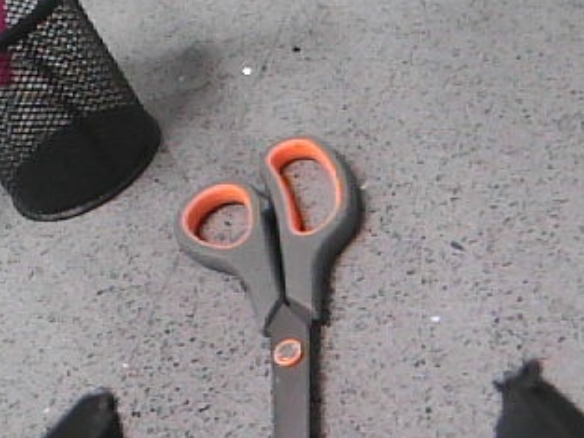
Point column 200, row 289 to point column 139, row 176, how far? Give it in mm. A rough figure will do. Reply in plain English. As the crow flies, point column 200, row 289 to point column 139, row 176 is 98mm.
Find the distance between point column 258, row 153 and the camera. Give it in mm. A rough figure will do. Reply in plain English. From the viewpoint of this photo, point column 258, row 153 is 421mm away.
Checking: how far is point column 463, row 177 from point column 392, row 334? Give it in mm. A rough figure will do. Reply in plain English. Taking depth into account, point column 463, row 177 and point column 392, row 334 are 78mm apart.
